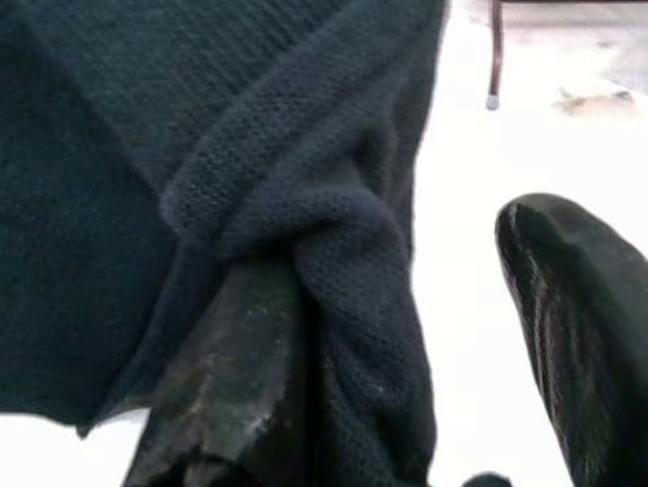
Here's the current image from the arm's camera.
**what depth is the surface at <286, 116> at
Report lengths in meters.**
0.068

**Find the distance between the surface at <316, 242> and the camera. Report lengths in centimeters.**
6.8

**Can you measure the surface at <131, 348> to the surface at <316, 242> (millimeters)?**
60

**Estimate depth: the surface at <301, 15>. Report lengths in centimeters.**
7.0

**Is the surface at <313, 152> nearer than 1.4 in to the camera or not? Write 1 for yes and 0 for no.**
0

